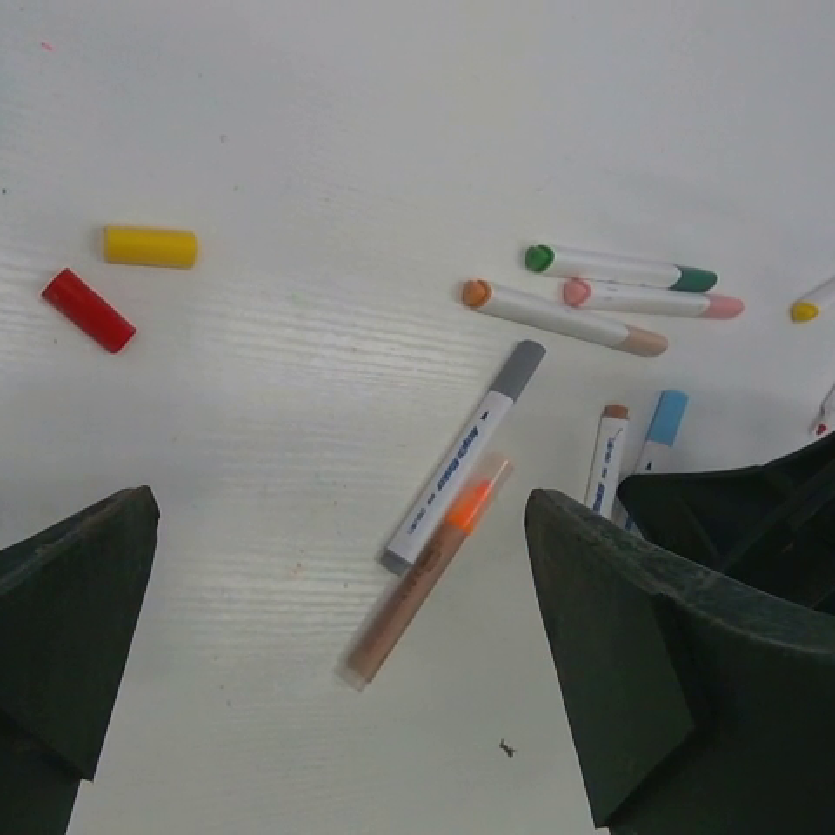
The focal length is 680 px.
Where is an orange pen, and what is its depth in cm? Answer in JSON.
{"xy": [387, 627], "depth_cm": 28.7}
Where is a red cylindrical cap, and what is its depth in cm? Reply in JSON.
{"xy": [66, 291], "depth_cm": 22.1}
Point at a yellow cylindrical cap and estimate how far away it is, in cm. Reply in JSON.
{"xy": [127, 244], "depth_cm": 22.8}
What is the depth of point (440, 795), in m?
0.31
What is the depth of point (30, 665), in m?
0.10
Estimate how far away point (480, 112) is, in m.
0.30
